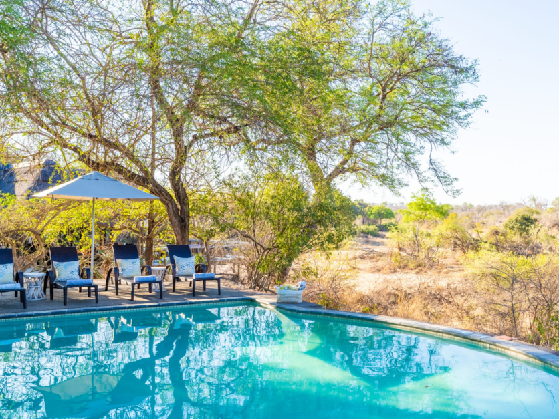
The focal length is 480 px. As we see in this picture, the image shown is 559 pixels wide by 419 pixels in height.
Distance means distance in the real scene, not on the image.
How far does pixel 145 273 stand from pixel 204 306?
356 centimetres

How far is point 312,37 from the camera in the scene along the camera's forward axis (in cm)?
1038

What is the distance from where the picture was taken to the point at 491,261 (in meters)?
9.72

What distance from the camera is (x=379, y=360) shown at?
19.4 feet

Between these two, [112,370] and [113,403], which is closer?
[113,403]

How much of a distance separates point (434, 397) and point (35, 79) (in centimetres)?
691

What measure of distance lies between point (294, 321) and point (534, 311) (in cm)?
380

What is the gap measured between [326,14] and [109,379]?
9273 mm

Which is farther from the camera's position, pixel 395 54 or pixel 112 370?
pixel 395 54

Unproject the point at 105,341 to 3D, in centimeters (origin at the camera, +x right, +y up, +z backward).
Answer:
(-235, -178, -644)

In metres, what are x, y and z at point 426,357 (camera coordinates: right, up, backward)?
(1.85, -1.86, -6.01)

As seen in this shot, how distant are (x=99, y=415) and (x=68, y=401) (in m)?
0.46

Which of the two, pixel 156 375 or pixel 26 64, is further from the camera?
pixel 26 64

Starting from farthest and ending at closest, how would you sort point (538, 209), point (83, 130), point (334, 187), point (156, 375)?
1. point (538, 209)
2. point (334, 187)
3. point (83, 130)
4. point (156, 375)

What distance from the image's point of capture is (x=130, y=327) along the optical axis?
7.22m

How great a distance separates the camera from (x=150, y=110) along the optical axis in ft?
27.0

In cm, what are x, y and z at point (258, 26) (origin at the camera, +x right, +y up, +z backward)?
(-43, 377, -982)

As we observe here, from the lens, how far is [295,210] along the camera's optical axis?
9772 millimetres

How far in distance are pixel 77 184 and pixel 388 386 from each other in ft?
20.1

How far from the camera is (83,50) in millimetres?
8257

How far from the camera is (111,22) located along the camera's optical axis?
28.5ft

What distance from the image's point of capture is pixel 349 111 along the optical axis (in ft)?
35.1

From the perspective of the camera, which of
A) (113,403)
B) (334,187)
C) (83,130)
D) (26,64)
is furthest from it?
(334,187)
